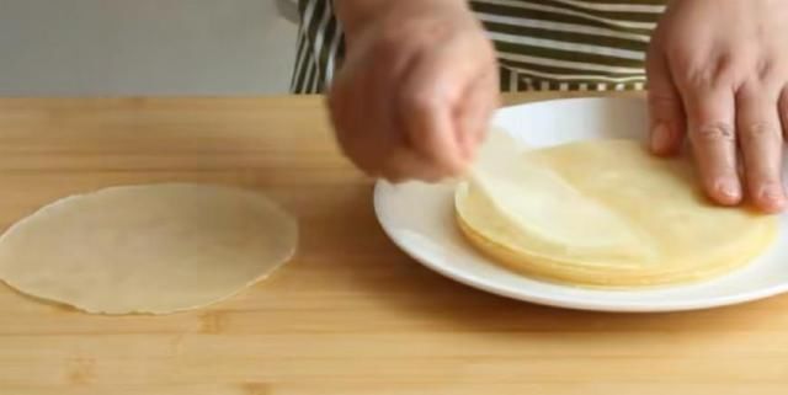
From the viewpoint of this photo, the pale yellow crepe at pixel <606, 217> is 1.2m away.
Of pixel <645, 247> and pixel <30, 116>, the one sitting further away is pixel <30, 116>.
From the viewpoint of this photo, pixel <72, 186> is 1.3m away.
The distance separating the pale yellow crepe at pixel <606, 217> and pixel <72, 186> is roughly 0.4m.
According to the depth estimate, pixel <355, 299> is 1.2m from the camera.
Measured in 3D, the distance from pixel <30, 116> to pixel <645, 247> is 0.5m.
